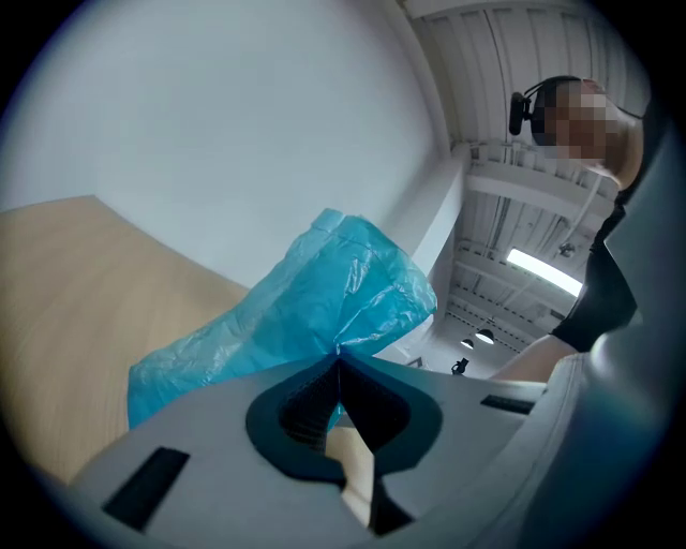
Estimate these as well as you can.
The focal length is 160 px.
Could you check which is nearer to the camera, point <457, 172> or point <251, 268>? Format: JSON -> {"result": "point <251, 268>"}
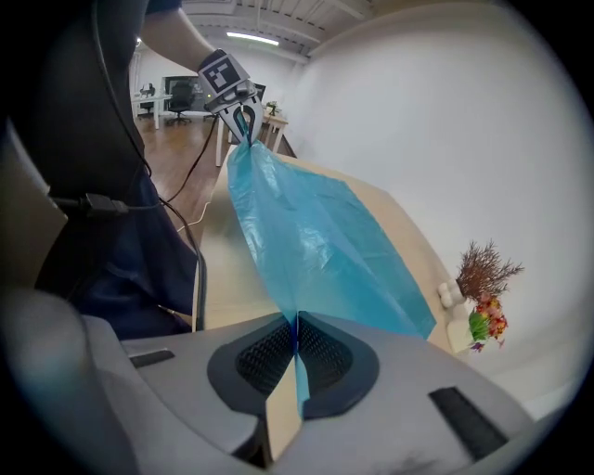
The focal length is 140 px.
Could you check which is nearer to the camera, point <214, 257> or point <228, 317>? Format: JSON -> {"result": "point <228, 317>"}
